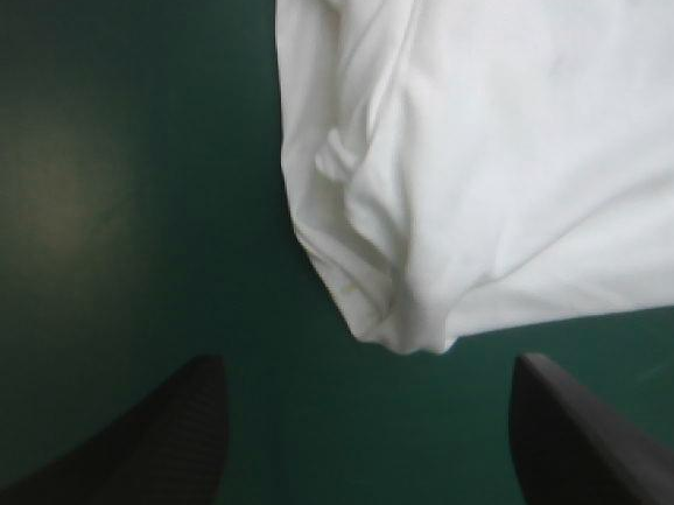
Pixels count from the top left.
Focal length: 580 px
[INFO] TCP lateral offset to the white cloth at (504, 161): 1.7 in to the right
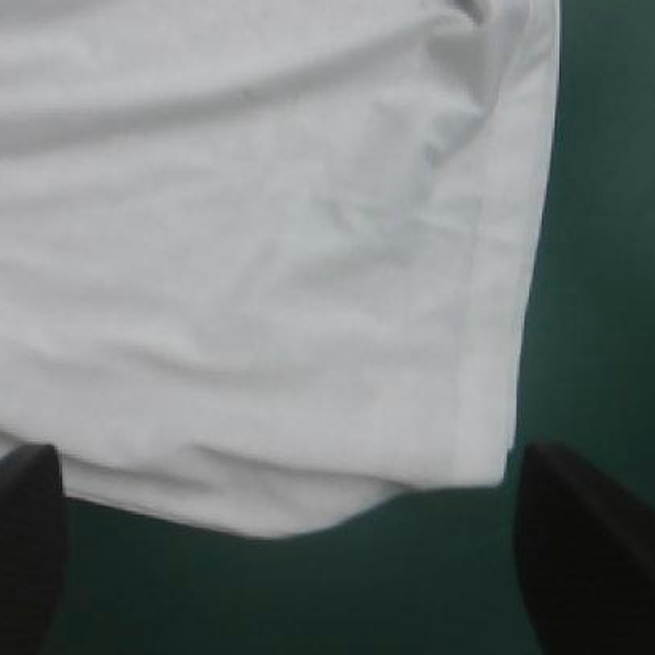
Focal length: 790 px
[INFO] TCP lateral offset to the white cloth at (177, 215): 1.8 in to the left
